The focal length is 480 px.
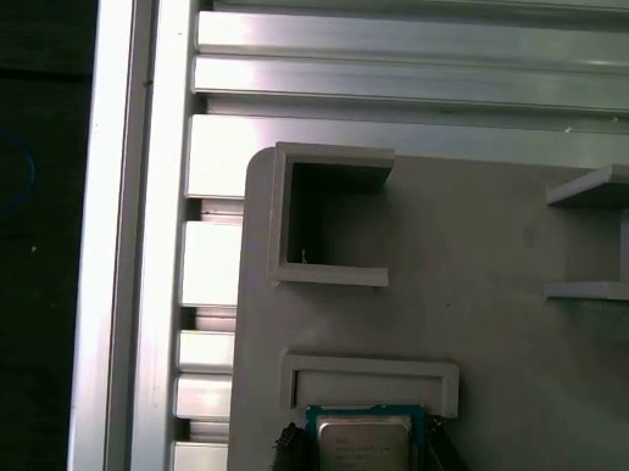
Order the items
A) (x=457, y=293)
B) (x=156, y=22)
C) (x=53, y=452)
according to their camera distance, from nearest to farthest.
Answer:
(x=457, y=293) → (x=156, y=22) → (x=53, y=452)

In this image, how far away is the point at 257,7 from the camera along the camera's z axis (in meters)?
0.192

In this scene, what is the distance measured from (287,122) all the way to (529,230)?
0.098 meters

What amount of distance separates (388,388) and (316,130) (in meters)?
0.097

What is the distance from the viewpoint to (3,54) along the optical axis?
1.111 m

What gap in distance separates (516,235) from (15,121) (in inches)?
47.67

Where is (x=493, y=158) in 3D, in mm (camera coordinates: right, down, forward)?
(67, -29, 180)

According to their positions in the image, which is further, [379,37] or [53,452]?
[53,452]

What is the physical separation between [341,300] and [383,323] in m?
0.017

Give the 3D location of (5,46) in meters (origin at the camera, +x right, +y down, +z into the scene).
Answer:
(-0.685, -0.419, 1.113)

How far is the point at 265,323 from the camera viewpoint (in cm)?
16.9

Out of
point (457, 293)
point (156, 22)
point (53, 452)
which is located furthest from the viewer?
point (53, 452)

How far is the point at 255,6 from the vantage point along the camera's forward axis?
192 millimetres

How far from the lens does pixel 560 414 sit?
16.3 cm

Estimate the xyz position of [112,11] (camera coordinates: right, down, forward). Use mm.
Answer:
(-77, -85, 190)

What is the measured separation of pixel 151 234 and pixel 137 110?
48 mm

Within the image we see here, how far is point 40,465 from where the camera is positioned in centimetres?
101.2

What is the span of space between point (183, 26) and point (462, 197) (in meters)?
0.124

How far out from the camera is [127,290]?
180 mm

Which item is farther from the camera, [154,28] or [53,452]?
[53,452]

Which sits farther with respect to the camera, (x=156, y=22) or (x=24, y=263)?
(x=24, y=263)

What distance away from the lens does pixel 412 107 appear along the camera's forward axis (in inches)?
7.31

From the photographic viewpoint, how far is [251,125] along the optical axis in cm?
18.4
